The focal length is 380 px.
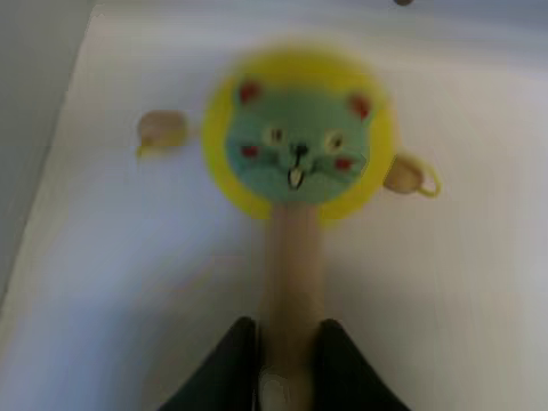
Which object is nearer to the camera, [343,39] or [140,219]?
[140,219]

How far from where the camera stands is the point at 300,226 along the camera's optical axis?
89mm

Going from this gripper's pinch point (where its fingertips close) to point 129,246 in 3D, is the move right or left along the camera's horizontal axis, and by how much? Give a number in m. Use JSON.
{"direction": "left", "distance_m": 0.044}

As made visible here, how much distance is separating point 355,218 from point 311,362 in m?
0.048

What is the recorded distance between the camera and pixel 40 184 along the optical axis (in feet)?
0.363

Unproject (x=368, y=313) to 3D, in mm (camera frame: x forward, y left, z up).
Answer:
(106, -27, -31)

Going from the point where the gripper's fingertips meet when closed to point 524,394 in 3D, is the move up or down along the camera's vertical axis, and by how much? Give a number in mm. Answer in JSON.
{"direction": "down", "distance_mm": 22}

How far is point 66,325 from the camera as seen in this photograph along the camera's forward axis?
10.0cm

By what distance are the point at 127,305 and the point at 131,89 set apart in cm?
6.7

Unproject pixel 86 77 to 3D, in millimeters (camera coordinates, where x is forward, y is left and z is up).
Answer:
(121, 60, 41)

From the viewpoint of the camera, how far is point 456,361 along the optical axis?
0.338 ft

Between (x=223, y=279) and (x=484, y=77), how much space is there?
11.5 cm

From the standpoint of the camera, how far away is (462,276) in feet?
0.362

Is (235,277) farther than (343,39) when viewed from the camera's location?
No

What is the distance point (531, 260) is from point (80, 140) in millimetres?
144

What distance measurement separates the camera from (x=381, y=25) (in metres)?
0.135

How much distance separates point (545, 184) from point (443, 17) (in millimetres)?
71

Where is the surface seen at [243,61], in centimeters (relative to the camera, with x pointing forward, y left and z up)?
(12.7, 1.0, 4.9)

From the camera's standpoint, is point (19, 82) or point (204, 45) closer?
point (19, 82)

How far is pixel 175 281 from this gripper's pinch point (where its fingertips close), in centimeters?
3.3

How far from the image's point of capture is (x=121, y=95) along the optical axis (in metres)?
0.120

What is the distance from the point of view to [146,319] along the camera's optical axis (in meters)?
0.102

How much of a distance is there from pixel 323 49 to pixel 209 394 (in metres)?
0.114

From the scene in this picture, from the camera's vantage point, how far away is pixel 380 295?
4.22 inches

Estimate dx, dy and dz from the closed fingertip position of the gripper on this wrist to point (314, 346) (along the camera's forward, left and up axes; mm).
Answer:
(-16, -6, 0)
